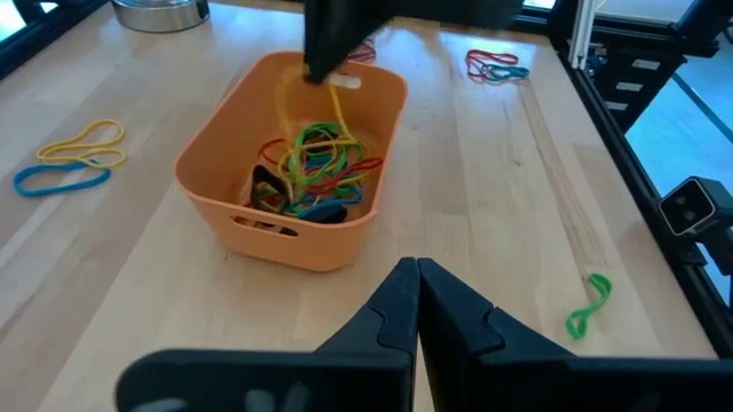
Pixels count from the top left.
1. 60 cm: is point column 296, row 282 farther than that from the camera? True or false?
False.
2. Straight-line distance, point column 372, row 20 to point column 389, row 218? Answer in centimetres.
17.2 cm.
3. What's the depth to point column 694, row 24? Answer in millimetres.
633 mm.
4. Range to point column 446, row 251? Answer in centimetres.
32.4 cm.
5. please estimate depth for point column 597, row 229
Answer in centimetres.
35.9 cm.
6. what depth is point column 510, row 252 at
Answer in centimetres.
33.0 cm.
